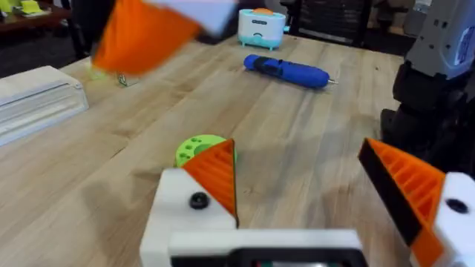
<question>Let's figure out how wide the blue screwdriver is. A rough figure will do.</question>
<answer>4 centimetres</answer>
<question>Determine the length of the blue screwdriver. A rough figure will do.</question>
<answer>23 centimetres</answer>
